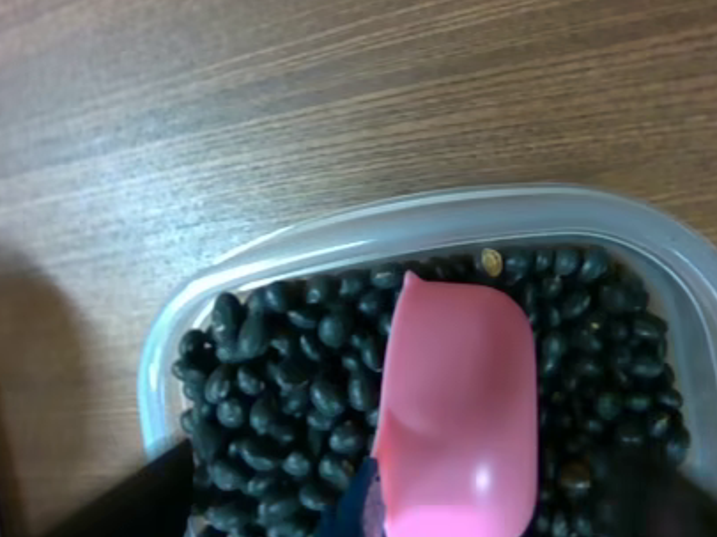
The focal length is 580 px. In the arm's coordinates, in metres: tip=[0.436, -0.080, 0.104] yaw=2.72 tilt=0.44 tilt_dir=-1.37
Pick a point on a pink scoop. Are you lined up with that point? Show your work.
Pink scoop: pixel (457, 433)
Spot straight below the gripper: (454, 402)
Offset right in the image ≈ 0.002 m
Offset up in the image ≈ -0.006 m
Image right, in the arm's axes = (cos(yaw), sin(yaw)) = (cos(2.72), sin(2.72)) = (-0.912, 0.409)
Image up, in the arm's axes = (-sin(yaw), cos(yaw)) = (-0.409, -0.912)
Move = offset right × image right + offset up × image up = 0.002 × (-0.912, 0.409) + (-0.006) × (-0.409, -0.912) = (0.001, 0.006) m
Goal = tip + move = (0.436, -0.080) + (0.001, 0.006) = (0.437, -0.074) m
Length of the move = √(0.001² + 0.006²) = 0.006 m
Lined up (within 0.02 m)? 0.006 < 0.02, so yes
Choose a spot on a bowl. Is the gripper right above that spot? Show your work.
Bowl: pixel (457, 220)
Spot straight below the gripper: (454, 402)
Offset right in the image ≈ -0.001 m
Offset up in the image ≈ 0.040 m
Image right, in the arm's axes = (cos(yaw), sin(yaw)) = (cos(2.72), sin(2.72)) = (-0.912, 0.409)
Image up, in the arm's axes = (-sin(yaw), cos(yaw)) = (-0.409, -0.912)
Move = offset right × image right + offset up × image up = -0.001 × (-0.912, 0.409) + 0.040 × (-0.409, -0.912) = (-0.015, -0.037) m
Goal = tip + move = (0.436, -0.080) + (-0.015, -0.037) = (0.421, -0.117) m
Length of the move = √((-0.015)² + (-0.037)²) = 0.040 m
Lined up (within 0.02 m)? 0.040 ≥ 0.02, so no
